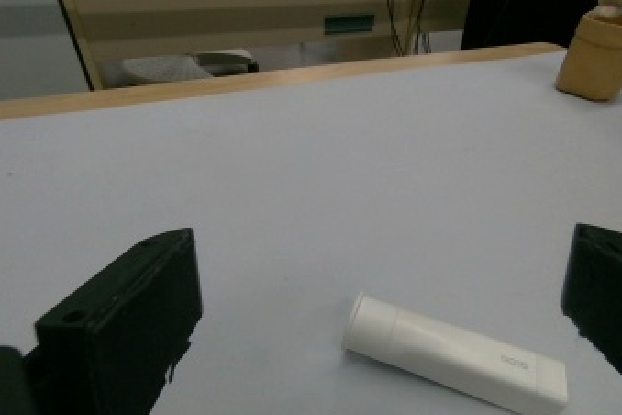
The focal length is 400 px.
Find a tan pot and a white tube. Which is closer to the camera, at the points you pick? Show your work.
Tan pot: pixel (608, 41), depth ≈ 38.7 cm
White tube: pixel (466, 360), depth ≈ 16.1 cm
Compare the depths: 16.1 < 38.7
Closer to the camera: white tube
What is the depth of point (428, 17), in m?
1.54
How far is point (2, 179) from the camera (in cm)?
25.3
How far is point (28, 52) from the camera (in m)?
1.05
